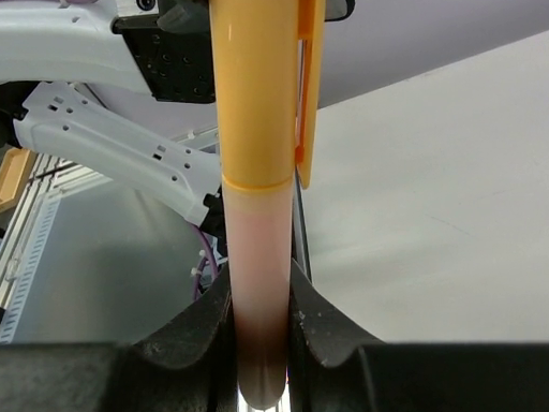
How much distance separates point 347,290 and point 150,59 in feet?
1.057

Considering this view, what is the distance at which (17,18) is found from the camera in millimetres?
281

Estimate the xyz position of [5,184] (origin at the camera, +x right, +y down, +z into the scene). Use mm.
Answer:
(-1663, -136, 2547)

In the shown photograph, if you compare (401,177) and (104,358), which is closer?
(104,358)

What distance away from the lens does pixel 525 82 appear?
0.544 m

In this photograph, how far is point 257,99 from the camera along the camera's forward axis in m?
0.076

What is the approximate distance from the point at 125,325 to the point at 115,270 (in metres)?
0.103

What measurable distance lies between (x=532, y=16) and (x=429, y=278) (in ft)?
1.503

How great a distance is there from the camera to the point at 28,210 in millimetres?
822

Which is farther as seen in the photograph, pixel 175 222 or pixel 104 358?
pixel 175 222

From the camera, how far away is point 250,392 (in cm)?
11.6

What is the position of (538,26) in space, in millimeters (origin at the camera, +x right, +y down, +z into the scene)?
(398, -271, 635)

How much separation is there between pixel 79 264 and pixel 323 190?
0.409 m

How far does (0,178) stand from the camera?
260.5 cm

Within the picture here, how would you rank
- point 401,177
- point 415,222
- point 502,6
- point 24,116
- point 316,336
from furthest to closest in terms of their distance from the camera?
point 502,6, point 401,177, point 415,222, point 24,116, point 316,336

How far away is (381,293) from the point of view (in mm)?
451

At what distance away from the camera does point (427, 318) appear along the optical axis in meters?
0.417
